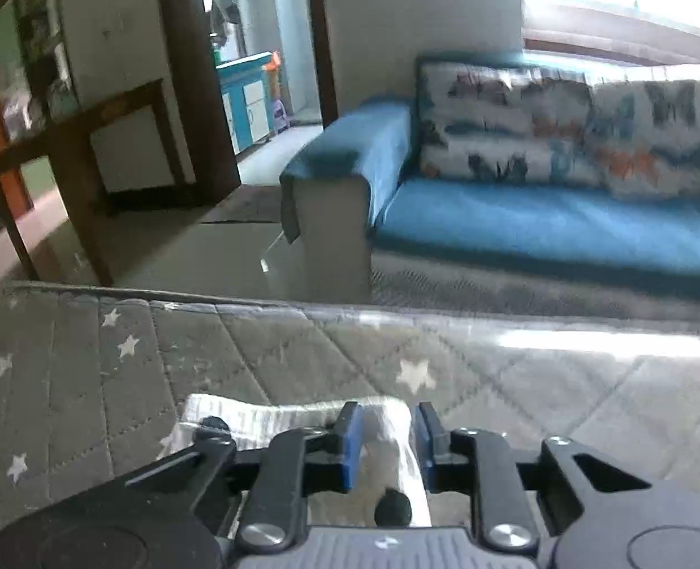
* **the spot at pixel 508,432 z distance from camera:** 198 millimeters
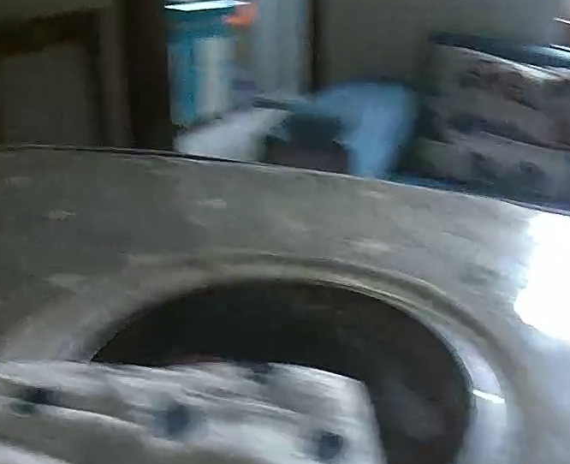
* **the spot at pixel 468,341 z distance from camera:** 375 millimeters
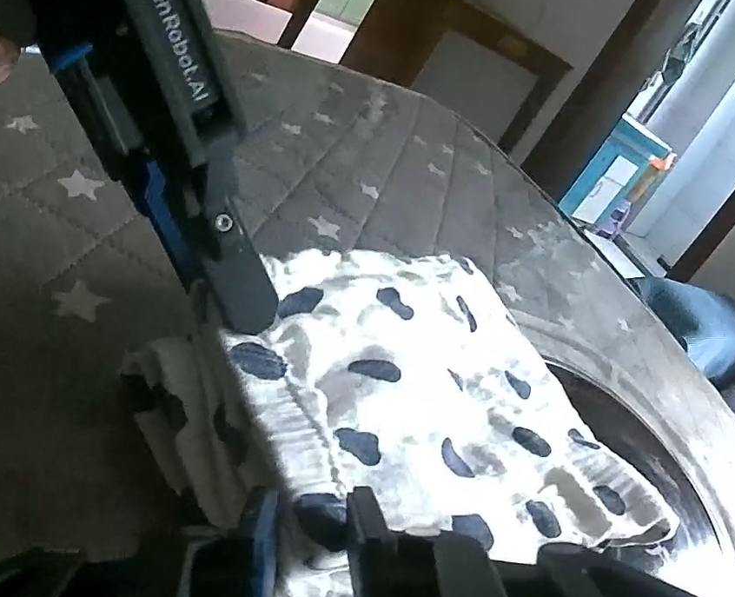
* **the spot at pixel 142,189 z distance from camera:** 227 millimeters
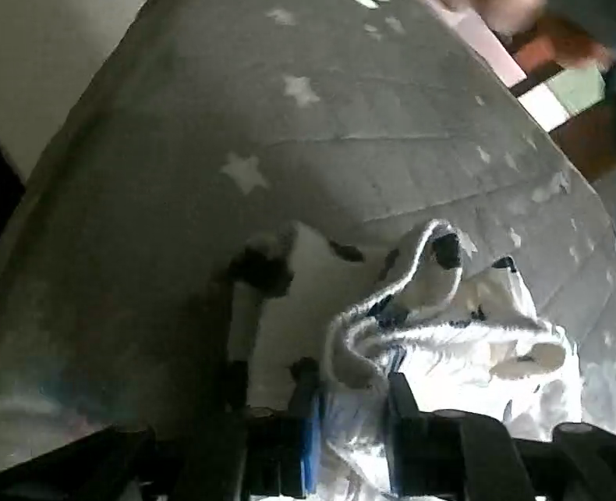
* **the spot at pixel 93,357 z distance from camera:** 174 millimeters
